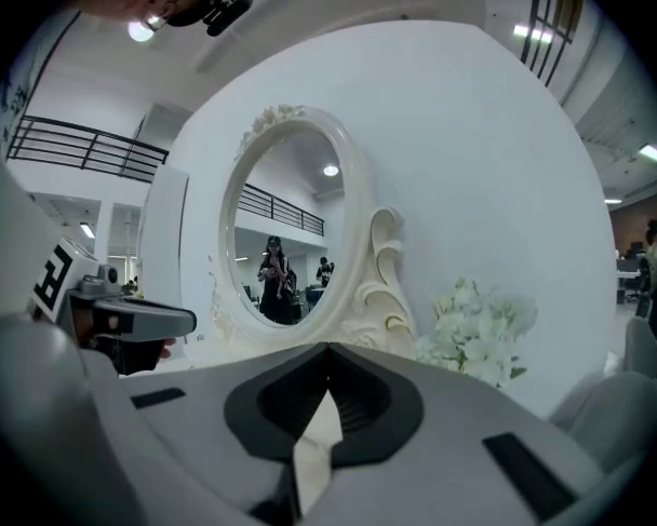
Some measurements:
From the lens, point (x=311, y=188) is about 37.3 cm away.
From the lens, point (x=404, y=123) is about 26.6 cm away.
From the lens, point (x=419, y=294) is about 25.1 cm away.
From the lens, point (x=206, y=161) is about 71.3 cm away.
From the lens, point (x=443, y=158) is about 23.7 cm away.
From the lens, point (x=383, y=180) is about 28.7 cm away.
